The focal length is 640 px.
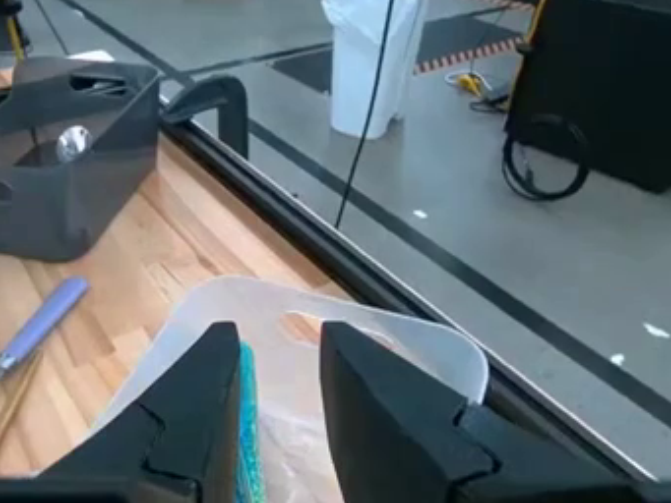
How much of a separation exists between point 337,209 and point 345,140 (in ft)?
1.57

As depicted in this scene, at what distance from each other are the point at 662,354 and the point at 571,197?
0.70 m

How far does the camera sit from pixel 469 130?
2555 mm

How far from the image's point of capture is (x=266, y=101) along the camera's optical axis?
2635 millimetres

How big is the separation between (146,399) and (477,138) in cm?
253.5

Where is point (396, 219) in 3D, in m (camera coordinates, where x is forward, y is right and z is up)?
(2.012, 0.178, 0.101)

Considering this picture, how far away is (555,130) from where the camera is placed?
87.18 inches

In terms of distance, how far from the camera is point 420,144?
2443 millimetres

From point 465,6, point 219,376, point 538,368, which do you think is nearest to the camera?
point 219,376

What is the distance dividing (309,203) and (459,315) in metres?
0.60

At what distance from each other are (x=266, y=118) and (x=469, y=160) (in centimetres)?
77.5

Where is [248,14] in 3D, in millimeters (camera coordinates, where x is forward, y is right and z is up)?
(3582, -497, 1358)

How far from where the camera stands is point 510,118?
234.7 cm

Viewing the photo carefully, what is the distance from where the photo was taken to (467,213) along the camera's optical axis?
2073mm

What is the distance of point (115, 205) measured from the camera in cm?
48.9

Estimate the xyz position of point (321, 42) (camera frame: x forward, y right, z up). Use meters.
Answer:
(3.267, -0.077, 1.073)

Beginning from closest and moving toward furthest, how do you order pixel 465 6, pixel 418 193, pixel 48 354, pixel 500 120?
pixel 48 354 → pixel 418 193 → pixel 500 120 → pixel 465 6

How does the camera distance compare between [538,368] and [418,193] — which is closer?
[538,368]

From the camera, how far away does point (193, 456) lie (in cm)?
6.1

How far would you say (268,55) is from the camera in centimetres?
306.9

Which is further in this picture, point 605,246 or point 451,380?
point 605,246

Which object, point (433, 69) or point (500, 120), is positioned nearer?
point (500, 120)

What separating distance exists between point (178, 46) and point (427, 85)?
1.25 metres
